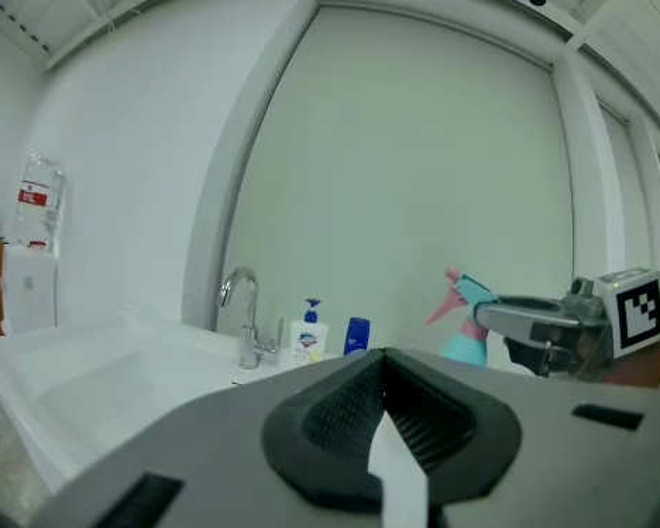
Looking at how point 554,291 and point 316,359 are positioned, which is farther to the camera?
point 554,291

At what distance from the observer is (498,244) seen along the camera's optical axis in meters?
0.635

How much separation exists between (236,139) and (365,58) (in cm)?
67.3

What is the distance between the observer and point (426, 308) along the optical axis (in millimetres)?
667

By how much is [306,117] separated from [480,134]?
2.364 feet

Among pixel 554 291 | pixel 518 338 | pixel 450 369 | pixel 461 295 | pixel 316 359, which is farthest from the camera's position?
pixel 554 291

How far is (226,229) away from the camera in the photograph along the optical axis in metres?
0.744

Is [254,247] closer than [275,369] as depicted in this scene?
No

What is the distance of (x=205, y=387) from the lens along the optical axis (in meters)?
0.443

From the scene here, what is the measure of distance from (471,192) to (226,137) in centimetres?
89.0

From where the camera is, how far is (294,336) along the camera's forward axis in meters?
0.503

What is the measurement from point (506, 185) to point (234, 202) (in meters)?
1.061

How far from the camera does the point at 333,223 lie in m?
0.702

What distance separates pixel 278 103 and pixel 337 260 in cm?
67.5

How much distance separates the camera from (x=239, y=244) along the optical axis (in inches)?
29.05

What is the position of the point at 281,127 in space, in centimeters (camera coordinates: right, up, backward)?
(-20.6, 51.0, -72.7)

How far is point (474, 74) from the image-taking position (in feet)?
2.064

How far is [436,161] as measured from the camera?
2.165 ft

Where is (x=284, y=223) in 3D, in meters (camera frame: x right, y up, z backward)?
(-0.157, 0.133, -0.721)

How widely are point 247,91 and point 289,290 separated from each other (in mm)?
719

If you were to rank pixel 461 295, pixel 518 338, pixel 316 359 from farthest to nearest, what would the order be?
1. pixel 316 359
2. pixel 461 295
3. pixel 518 338

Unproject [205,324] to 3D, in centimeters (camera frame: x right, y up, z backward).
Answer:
(-42.5, -20.6, -70.0)

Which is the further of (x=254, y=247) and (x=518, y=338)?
(x=254, y=247)
